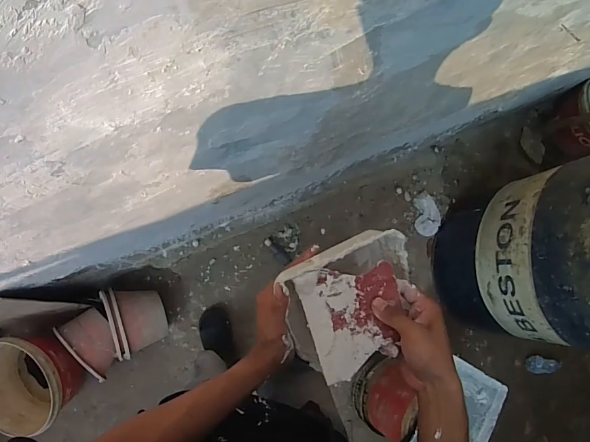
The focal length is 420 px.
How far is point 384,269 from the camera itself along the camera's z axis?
44.7 centimetres

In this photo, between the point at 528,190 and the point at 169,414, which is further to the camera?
the point at 528,190

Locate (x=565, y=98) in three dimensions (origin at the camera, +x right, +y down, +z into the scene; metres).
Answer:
(1.372, -0.612, 1.696)

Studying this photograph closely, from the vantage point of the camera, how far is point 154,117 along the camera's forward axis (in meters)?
0.384

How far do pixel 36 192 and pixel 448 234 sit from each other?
1572 mm

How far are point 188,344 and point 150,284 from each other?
10.03 inches

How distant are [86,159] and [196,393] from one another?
274 millimetres

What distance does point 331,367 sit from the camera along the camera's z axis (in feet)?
1.355

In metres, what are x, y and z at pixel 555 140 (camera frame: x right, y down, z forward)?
(1.354, -0.416, 1.814)

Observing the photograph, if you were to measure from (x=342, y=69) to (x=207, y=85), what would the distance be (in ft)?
0.608

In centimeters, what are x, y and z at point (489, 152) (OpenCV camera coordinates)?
(89.5, -31.4, 173.7)

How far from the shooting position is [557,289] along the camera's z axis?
3.023 feet

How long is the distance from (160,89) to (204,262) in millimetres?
1146

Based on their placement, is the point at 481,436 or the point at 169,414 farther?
the point at 481,436

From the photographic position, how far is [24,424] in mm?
1001

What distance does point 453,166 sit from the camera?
1.701 metres

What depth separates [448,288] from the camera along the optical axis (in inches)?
63.74

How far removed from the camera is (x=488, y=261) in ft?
4.036

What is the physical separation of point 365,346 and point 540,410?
6.172 feet

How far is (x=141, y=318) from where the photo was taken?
4.036 feet
